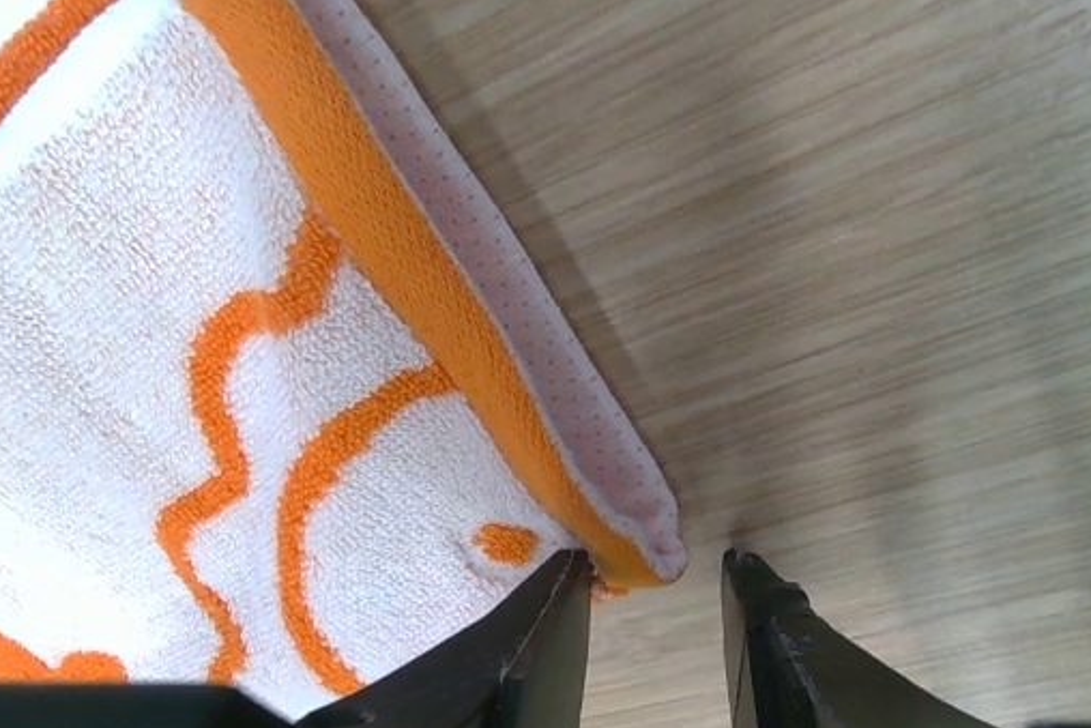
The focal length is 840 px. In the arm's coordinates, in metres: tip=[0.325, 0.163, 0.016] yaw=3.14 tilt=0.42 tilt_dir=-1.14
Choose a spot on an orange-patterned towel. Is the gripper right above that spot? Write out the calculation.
Orange-patterned towel: at (291, 430)
Going straight down, the gripper lands at: (653, 578)
Error right in the image: about -0.062 m
Error up in the image: about 0.026 m
Image right, in the arm's axes = (cos(yaw), sin(yaw)) = (cos(3.14), sin(3.14)) = (-1.000, 0.002)
Image up, in the arm's axes = (-sin(yaw), cos(yaw)) = (-0.002, -1.000)
Move = error right * image right + error up * image up = -0.062 * (-1.000, 0.002) + 0.026 * (-0.002, -1.000) = (0.062, -0.026) m
Goal = tip + move = (0.325, 0.163) + (0.062, -0.026) = (0.387, 0.137) m
Distance to move = sqrt(0.062^2 + (-0.026)^2) = 0.067 m
Lined up (within 0.02 m)? 0.067 >= 0.02, so no
